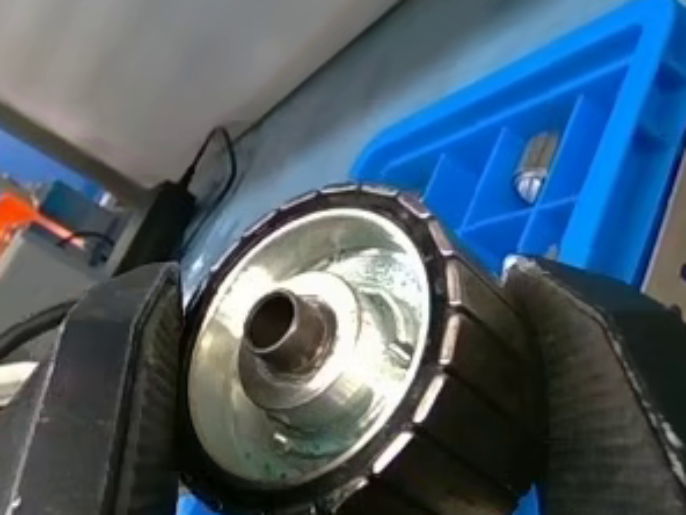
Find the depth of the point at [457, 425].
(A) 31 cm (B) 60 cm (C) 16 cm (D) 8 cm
(D)

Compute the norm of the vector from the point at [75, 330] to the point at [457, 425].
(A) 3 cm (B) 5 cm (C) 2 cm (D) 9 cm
(A)

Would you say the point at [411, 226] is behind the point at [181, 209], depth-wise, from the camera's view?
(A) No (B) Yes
(A)

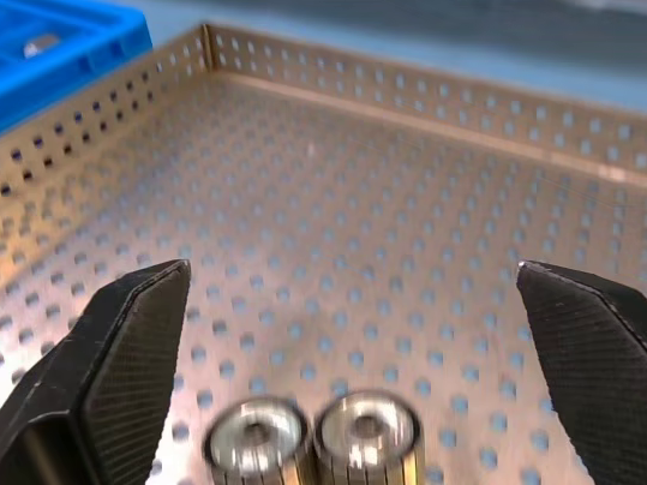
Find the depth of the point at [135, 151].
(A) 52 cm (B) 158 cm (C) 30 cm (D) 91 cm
(C)

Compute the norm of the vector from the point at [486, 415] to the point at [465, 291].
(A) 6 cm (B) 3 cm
(A)

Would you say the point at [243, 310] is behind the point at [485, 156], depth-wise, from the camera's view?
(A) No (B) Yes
(A)

